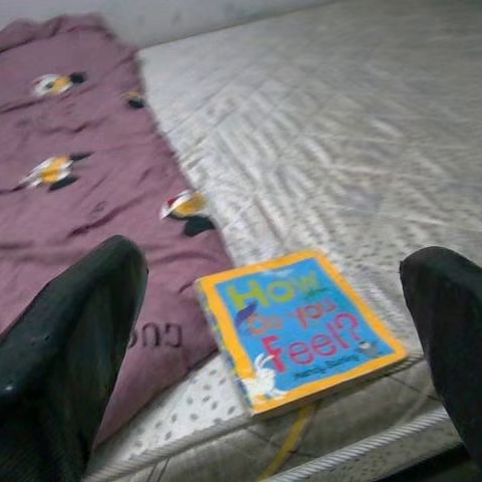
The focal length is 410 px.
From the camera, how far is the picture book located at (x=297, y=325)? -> 42.9 centimeters
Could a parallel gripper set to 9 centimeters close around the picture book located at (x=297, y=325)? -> no
